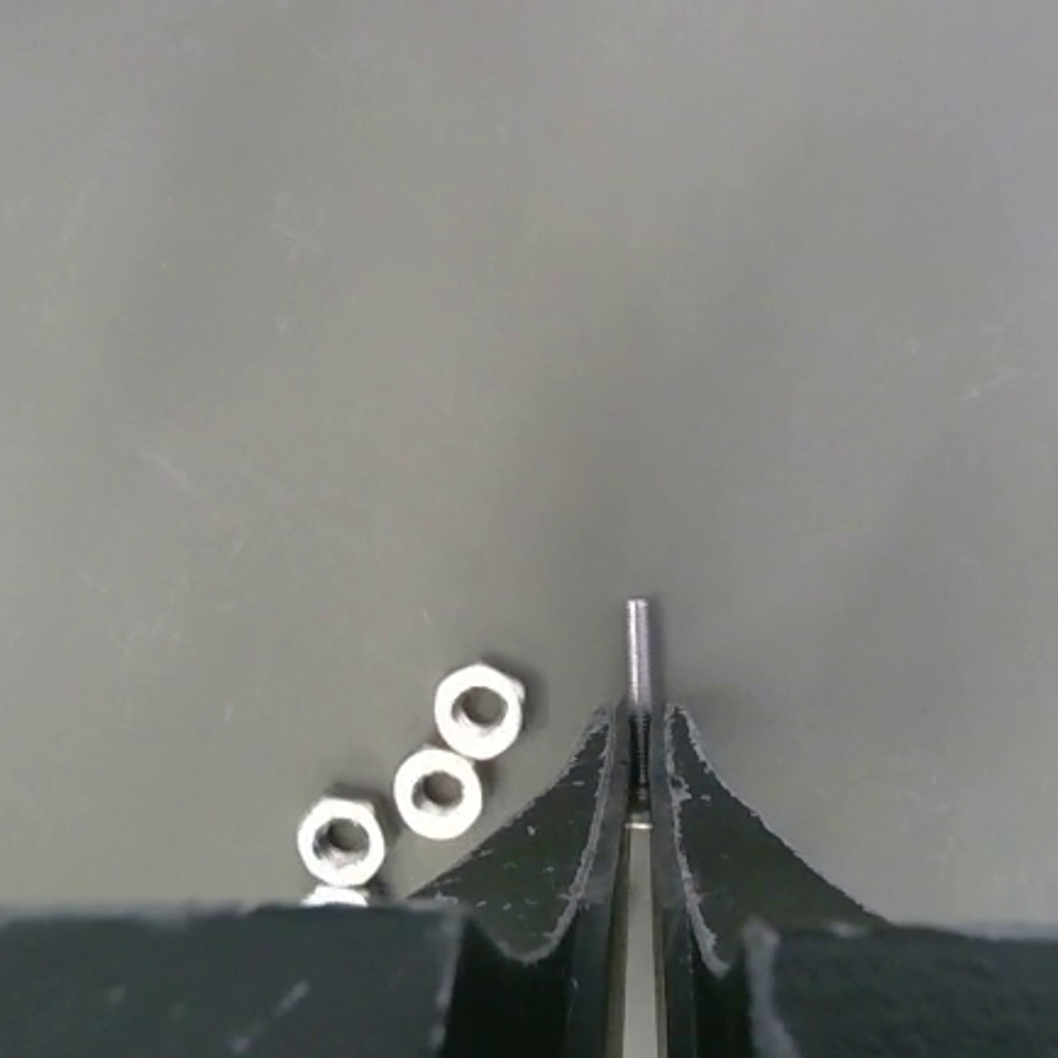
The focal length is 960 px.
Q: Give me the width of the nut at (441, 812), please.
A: 1.4 centimetres.
